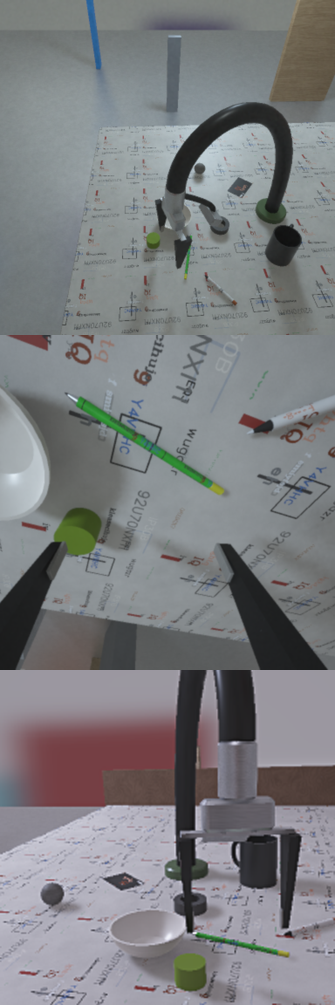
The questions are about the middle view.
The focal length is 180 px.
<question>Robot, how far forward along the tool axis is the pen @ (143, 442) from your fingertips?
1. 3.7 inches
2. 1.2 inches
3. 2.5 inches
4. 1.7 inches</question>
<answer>4</answer>
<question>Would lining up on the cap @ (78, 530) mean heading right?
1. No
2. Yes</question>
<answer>1</answer>
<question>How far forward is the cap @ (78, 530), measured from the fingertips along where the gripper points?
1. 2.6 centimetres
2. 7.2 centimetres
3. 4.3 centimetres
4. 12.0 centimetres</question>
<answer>1</answer>
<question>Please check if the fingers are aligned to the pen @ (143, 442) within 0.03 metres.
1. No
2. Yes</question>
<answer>1</answer>
